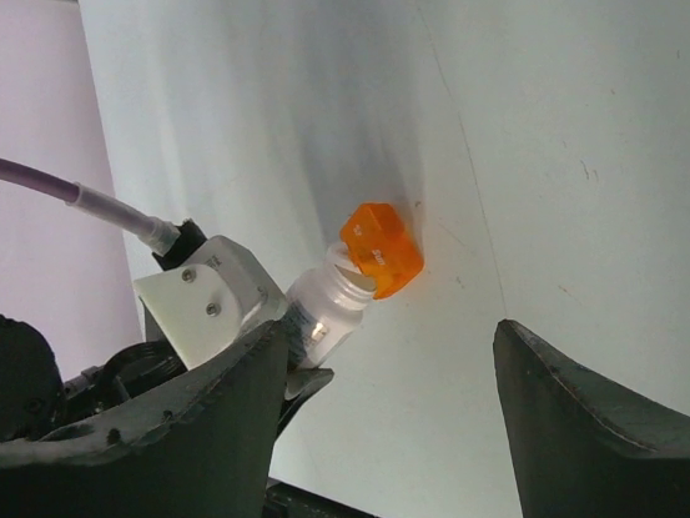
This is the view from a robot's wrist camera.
Question: How far is the surface at <272, 151> from where the picture was taken, in mm? Number only.
Answer: 476

Question: What's the spatial distance between the surface at <45, 83> and the surface at <584, 283>, in mm? Number only.
Answer: 864

Question: Distance of the surface at <490, 508> from the lens, in mm? Number only.
Answer: 334

Question: Find the depth of the surface at <296, 254>. Answer in mm. Number only.
Answer: 471

Question: Is the surface at <137, 361> further away from the camera than the surface at <45, 83>?
Answer: no

Question: I'd like the distance from the camera to the surface at <584, 283>. Answer in mm. Number only.
Answer: 262

Question: Give the 3D distance separating the surface at <137, 361> and the surface at <544, 129>. Answer in mm. Number only.
Answer: 236

